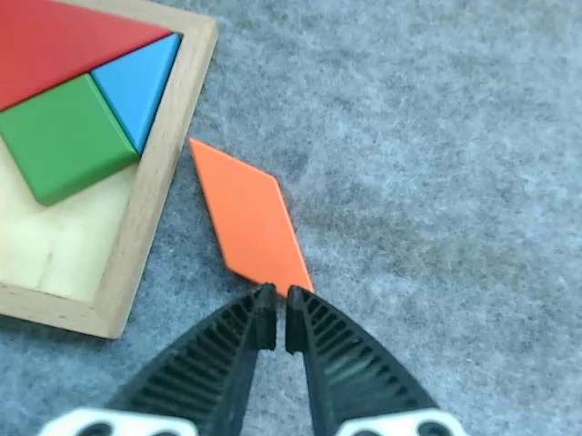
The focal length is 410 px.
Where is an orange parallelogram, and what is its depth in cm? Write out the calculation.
Position in the image: (250, 213)
Edges: (213, 227), (285, 203)
Size in pixels = √((285 − 213)² + (227 − 203)²) = 76 px
Physical size ≈ 2.5 cm
Distance from the camera = focal length × physical size ÷ size in pixels = 410 × 2.5 ÷ 76 = 13.5 cm
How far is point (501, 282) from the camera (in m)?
0.152
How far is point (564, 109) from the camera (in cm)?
17.2
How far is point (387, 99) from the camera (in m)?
0.165
